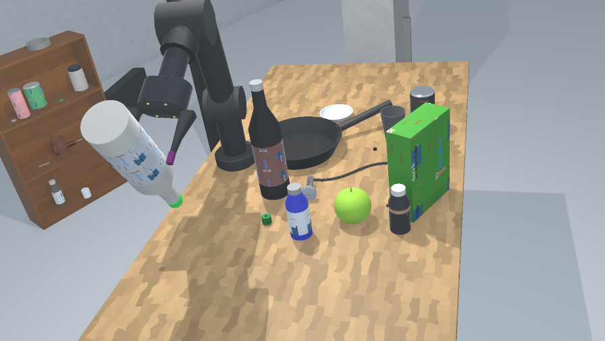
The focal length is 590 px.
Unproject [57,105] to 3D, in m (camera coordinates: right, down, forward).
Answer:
(-1.140, -0.299, 2.726)

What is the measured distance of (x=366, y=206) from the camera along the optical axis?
1297 millimetres

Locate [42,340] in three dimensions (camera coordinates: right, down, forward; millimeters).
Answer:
(-980, 641, 2217)

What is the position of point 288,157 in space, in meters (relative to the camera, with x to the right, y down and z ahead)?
(-0.038, -0.036, 1.612)

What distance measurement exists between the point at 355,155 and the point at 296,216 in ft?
1.230

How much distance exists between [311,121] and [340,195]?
1.473 ft

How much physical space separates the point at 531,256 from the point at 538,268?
0.066 m

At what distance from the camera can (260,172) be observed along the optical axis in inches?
56.00

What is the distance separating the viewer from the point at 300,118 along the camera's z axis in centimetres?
171.4

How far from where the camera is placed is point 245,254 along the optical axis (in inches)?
50.88

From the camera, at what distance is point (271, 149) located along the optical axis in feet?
4.524

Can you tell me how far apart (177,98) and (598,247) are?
1872 mm

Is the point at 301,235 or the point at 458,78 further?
the point at 458,78

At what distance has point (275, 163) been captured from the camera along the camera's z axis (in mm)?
1401

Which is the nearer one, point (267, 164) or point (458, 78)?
point (267, 164)

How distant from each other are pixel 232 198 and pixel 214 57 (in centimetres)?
35.1

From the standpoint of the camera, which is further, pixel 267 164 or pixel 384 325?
pixel 267 164

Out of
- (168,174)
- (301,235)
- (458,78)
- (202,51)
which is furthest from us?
(458,78)

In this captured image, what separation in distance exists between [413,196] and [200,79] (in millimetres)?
1754

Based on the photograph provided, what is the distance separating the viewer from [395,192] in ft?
4.048

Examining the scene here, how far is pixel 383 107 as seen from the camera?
5.314 ft

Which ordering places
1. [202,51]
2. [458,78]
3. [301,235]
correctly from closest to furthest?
[301,235], [202,51], [458,78]

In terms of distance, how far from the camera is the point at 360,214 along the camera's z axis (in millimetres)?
1292
